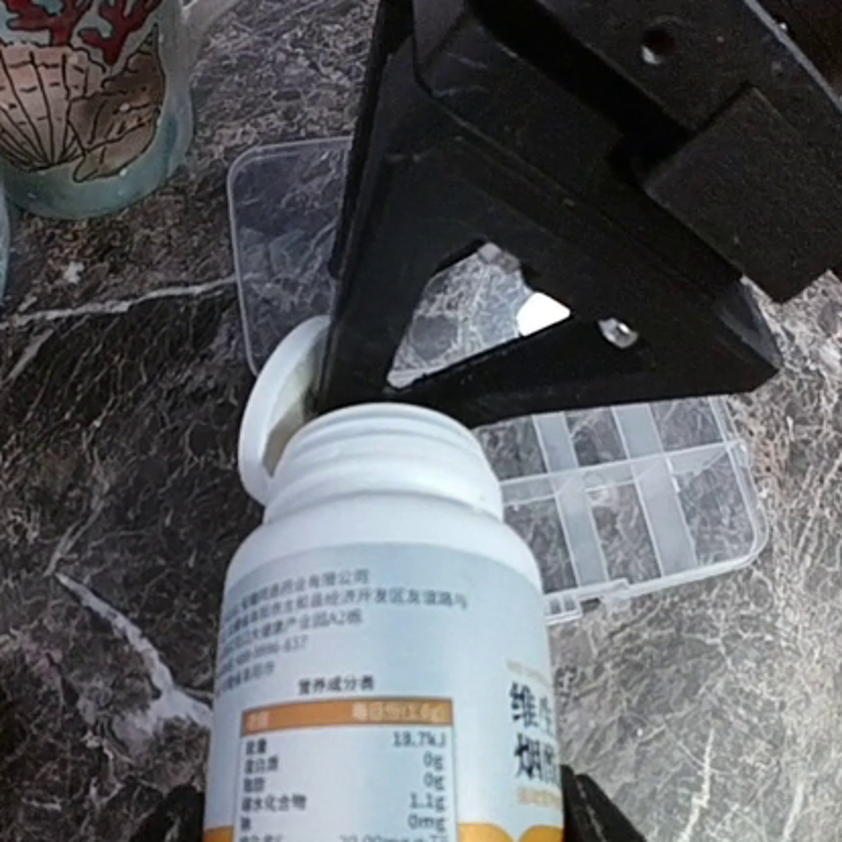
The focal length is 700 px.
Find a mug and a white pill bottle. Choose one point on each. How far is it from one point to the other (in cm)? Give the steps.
Mug: pixel (66, 55), depth ~ 15.4 cm
White pill bottle: pixel (387, 757), depth ~ 6.9 cm
Offset across the image ~ 16.0 cm
Depth offset = 15.4 - 6.9 = 8.5 cm
Total distance = sqrt(offset across the image**2 + depth offset**2) = sqrt(16.0**2 + 8.5**2) = 18.1 cm
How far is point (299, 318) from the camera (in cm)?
20.5
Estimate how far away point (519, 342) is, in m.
0.12
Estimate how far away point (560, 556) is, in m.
0.18
